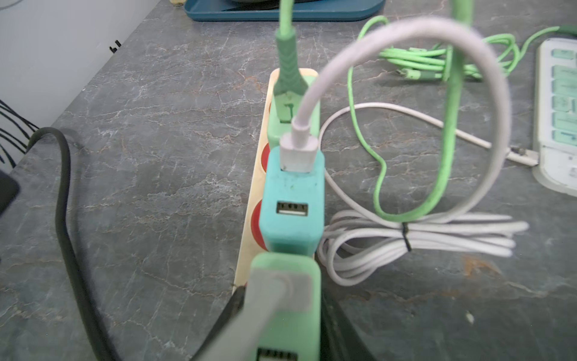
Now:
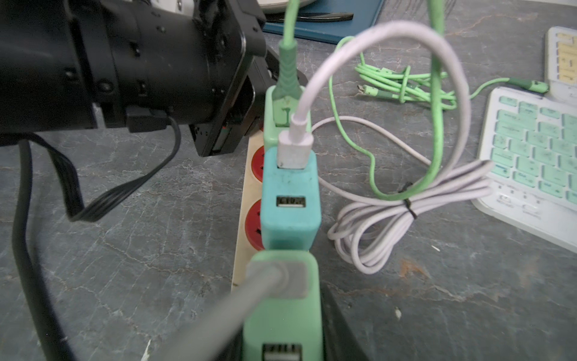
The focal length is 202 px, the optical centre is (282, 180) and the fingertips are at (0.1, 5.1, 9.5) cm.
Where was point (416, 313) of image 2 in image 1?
[492, 315]
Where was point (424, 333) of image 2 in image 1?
[504, 337]
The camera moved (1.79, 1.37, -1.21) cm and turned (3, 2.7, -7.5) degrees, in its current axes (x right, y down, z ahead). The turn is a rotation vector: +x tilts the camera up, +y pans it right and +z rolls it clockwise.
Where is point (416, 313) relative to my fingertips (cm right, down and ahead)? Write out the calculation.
Same point in image 1: (492, 315)
Lens distortion: small
Without the rotation = (492, 315) rotated by (-3, -2.7, 7.5) degrees = (461, 350)
Shift in x = 461 - 416 = 45 px
Pixels from centre = 461 - 282 = 179 px
Depth = (focal length * move right - pixels from centre * move ahead) / shift = (202 * 1.79 - 179 * (-1.21)) / 45 = (361.58 - (-216.59)) / 45 = 578.17 / 45 = 12.8 cm
Right of the camera ~ 8.5 cm
Down from the camera ~ 7.9 cm
From the fingertips = (right, down, depth) - fingertips = (8.5, 7.9, 12.8) - (0.1, 5.1, 9.5) = (8.4, 2.8, 3.3) cm
If I closed now, would that point be between the fingertips? no
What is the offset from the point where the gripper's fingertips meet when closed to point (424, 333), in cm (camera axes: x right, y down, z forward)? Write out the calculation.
Same point in image 1: (504, 337)
Lens distortion: small
Without the rotation = (504, 337) rotated by (-3, -2.7, 7.5) degrees = (471, 374)
Shift in x = 471 - 424 = 47 px
Pixels from centre = 471 - 282 = 189 px
Depth = (focal length * move right - pixels from centre * move ahead) / shift = (202 * 1.79 - 189 * (-1.21)) / 47 = (361.58 - (-228.69)) / 47 = 590.27 / 47 = 12.6 cm
Right of the camera ~ 8.9 cm
Down from the camera ~ 8.9 cm
From the fingertips = (right, down, depth) - fingertips = (8.9, 8.9, 12.6) - (0.1, 5.1, 9.5) = (8.8, 3.8, 3.1) cm
If I closed now, would that point be between the fingertips? no
